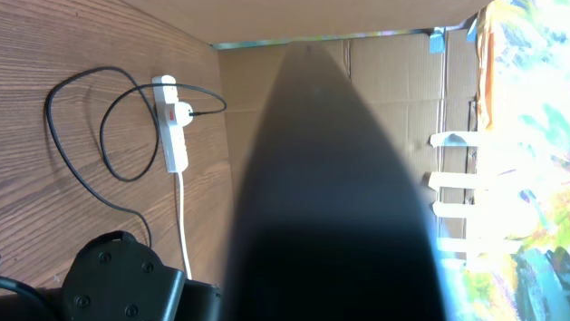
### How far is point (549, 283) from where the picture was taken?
106.3 cm

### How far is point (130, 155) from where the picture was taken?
52.1 cm

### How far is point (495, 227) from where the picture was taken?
103.8 cm

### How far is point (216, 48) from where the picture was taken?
100.2 cm

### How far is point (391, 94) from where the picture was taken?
97.8 cm

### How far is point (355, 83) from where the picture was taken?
98.4 cm

